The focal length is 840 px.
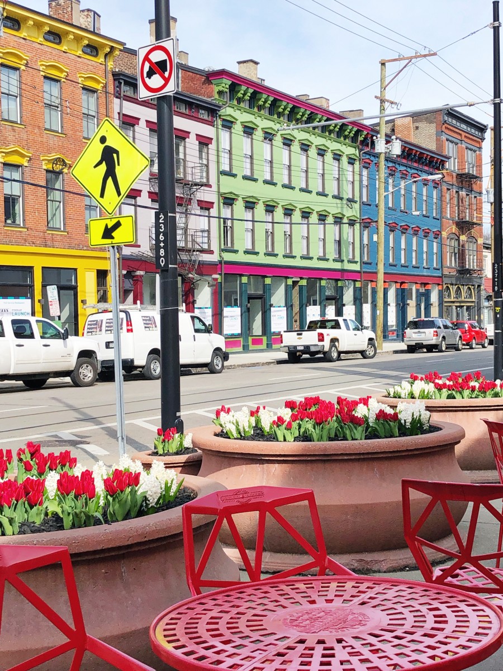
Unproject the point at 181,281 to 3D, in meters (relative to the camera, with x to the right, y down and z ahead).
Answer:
(-3.03, -2.35, 36.75)

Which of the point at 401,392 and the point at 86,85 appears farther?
the point at 86,85

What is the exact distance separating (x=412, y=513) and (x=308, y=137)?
41.9m

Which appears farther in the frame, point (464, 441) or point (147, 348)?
point (147, 348)

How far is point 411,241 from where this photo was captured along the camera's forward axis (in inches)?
2286

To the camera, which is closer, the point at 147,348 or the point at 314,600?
the point at 314,600

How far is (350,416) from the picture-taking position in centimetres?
633

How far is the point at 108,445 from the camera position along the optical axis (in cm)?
1209

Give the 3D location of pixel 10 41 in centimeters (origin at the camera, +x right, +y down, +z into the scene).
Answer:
(-826, -1010, 2895)

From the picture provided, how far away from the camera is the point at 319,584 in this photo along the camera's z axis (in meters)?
2.92

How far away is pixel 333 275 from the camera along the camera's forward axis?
1889 inches

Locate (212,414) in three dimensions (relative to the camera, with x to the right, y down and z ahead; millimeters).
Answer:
(-723, 1440, 15477)

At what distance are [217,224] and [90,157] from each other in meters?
30.5

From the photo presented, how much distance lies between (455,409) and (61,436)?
6.65 meters

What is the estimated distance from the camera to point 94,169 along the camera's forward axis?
7887 millimetres

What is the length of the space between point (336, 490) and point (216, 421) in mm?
1416

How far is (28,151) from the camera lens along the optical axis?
29.4 m

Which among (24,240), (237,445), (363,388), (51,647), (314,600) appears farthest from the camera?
(24,240)

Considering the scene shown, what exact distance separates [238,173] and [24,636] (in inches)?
1469

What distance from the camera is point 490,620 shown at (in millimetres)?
2406

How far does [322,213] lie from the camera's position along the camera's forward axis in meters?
46.9

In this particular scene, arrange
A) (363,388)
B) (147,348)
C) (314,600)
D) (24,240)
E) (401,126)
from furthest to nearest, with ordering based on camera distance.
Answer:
(401,126) > (24,240) > (147,348) > (363,388) > (314,600)

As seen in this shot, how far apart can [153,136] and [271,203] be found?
9.15 meters
